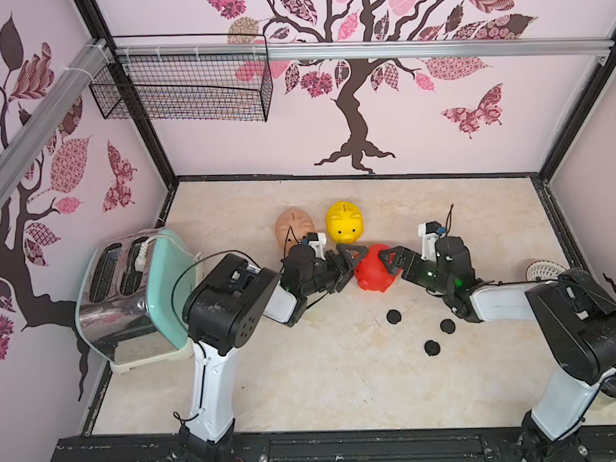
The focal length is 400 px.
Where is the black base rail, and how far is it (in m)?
(450, 457), 0.764 m
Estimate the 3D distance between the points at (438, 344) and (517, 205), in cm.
52.0
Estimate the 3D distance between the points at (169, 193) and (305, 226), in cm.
53.9
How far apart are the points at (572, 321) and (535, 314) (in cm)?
4.7
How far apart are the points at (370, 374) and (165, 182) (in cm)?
84.6
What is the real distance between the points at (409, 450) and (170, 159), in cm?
101.0
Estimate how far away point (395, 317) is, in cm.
93.9
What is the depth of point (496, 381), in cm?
85.3
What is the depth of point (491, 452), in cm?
75.1
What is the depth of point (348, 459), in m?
0.761
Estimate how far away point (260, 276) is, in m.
0.597
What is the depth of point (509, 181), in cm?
124.8
